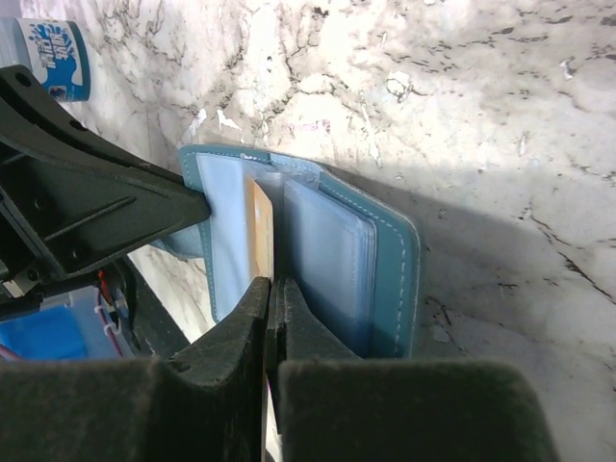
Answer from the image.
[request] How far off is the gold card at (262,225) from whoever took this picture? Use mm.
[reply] 156 mm
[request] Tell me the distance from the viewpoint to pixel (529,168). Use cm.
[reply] 10 cm
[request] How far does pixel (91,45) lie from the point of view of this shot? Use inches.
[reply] 12 in
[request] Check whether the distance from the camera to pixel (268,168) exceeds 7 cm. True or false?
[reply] true
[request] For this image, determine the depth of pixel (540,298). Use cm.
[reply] 10 cm
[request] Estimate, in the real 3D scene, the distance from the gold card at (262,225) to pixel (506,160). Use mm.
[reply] 87 mm
